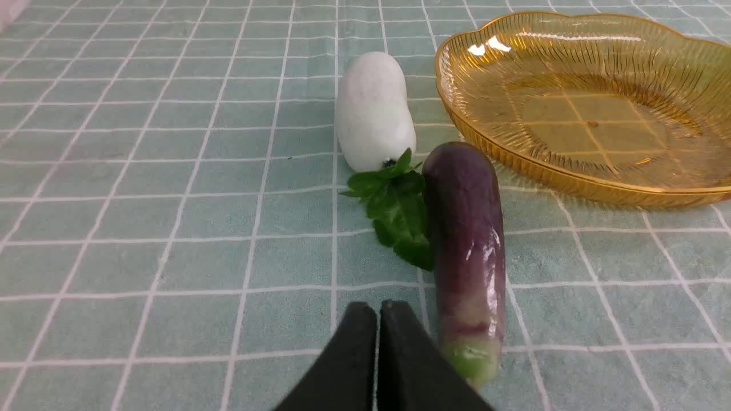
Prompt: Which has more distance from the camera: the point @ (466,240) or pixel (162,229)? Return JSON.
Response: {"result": "pixel (162,229)"}

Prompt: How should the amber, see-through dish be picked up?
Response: It should be grasped gently by its rim and kept level.

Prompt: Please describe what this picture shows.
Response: A dark gripper points toward a white rounded item, green leaves, a long dark purple vegetable and an amber dish on a grid-patterned surface.

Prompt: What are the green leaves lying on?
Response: The grid-patterned surface

